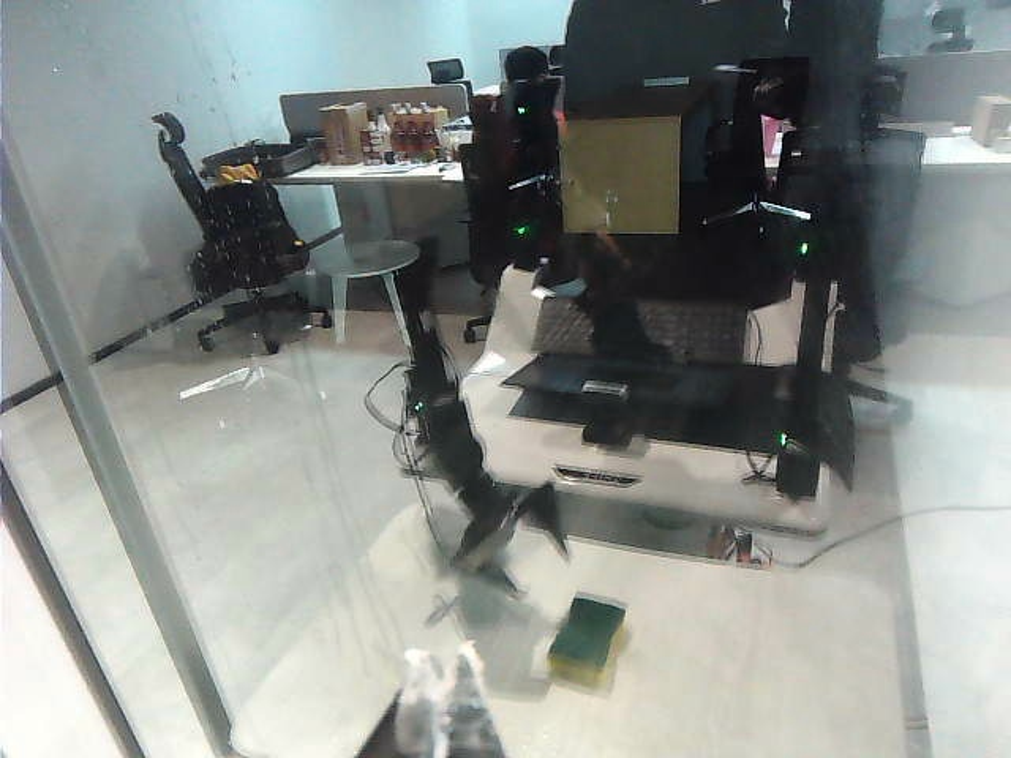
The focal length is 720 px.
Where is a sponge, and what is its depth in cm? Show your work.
Location: (588, 635)
Edge pixels: (572, 682), (597, 600)
Span in the image = sqrt((597 - 572)^2 + (682 - 600)^2) = 86 px
Real span ≈ 11.3 cm
Distance = focal length * real span / span in the image = 720 * 11.3 / 86 = 94.6 cm
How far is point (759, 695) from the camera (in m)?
0.825
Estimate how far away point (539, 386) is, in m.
1.401
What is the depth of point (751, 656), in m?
0.875
